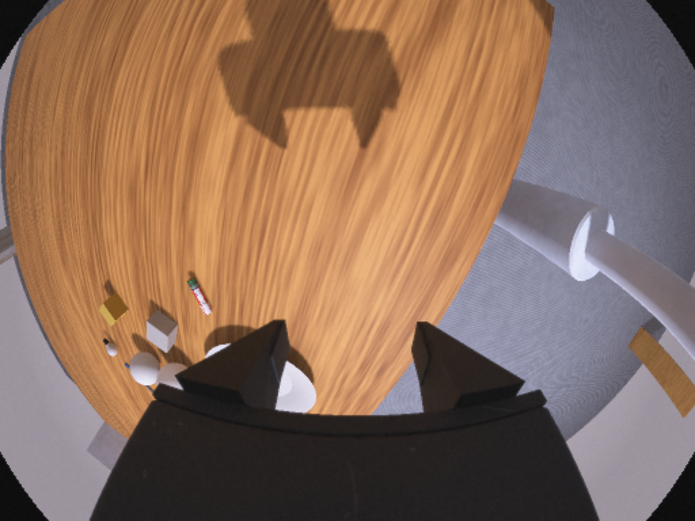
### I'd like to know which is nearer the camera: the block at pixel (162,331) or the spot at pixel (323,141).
The spot at pixel (323,141)

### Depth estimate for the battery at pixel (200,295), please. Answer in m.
0.23 metres

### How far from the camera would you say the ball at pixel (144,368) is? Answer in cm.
26 centimetres

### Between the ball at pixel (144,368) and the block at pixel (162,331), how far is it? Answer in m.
0.11 metres

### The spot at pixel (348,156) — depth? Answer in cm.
18 centimetres

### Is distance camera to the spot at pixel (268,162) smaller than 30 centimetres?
Yep

